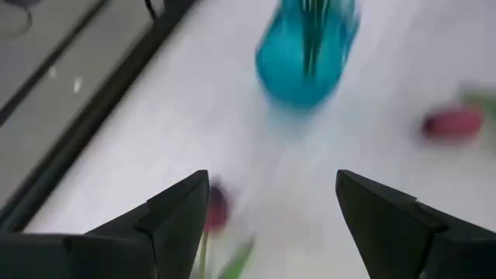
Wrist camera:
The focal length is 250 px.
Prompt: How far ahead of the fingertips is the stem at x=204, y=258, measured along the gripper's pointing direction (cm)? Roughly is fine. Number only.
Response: 9

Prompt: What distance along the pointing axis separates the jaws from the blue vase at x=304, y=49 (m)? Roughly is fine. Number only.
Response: 0.09

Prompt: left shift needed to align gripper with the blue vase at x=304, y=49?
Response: nope

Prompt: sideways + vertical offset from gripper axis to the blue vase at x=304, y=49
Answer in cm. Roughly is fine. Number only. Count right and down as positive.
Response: (3, -6)

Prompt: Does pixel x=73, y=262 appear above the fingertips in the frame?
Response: nope

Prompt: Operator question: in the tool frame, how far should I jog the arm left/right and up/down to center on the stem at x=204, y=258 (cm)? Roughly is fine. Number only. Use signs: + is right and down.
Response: (-5, 13)

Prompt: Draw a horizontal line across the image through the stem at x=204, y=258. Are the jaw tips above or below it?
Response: above

